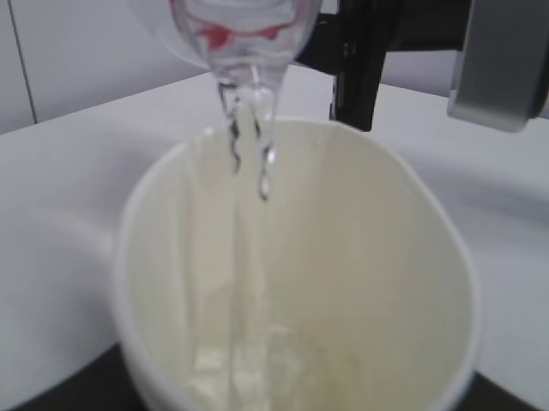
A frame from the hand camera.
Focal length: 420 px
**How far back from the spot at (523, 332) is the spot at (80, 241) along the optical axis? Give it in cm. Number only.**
3.8

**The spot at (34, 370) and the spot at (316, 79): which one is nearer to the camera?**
spot at (34, 370)

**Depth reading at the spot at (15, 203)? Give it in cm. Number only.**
27.1

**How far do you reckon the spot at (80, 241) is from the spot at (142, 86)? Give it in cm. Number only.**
31.1

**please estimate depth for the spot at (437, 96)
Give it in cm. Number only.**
58.4

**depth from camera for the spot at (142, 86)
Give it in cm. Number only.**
50.8

